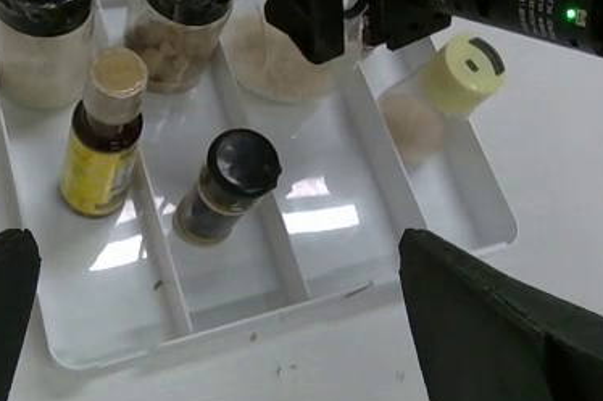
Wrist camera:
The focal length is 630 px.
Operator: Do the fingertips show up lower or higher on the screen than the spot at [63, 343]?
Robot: higher
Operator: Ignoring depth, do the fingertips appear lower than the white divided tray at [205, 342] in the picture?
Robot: no
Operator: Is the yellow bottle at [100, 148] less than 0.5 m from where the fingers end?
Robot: yes
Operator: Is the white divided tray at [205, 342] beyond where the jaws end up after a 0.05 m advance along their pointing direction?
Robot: yes
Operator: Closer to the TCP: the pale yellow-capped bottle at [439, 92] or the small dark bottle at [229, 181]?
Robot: the small dark bottle
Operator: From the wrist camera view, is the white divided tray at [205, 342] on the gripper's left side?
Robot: yes
